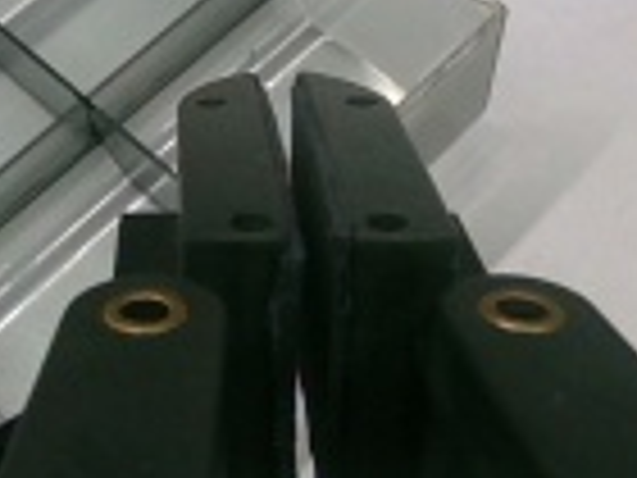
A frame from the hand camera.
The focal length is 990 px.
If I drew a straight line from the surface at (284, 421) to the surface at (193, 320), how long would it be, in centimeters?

1.7 centimeters

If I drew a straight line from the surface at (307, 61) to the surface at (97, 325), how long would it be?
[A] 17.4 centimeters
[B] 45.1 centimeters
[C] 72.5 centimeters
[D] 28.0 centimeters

[A]

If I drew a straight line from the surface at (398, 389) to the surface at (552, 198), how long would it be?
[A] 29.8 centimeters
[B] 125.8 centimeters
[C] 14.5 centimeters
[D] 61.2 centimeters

[C]

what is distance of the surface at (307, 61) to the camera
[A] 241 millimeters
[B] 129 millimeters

[A]

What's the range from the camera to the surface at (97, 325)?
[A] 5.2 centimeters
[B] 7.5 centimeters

[B]

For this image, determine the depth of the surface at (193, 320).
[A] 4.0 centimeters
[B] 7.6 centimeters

[B]

